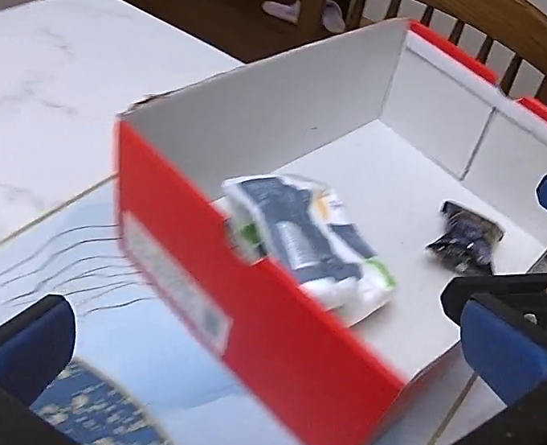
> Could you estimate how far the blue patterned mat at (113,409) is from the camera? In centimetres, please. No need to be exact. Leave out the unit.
32
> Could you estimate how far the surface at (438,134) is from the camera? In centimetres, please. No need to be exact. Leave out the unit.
50
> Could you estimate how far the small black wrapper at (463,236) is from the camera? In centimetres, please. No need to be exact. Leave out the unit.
42
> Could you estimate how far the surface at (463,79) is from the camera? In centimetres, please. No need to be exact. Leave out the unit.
46
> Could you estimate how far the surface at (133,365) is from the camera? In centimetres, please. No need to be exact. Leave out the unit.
34
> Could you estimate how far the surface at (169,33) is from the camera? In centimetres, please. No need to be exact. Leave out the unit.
60
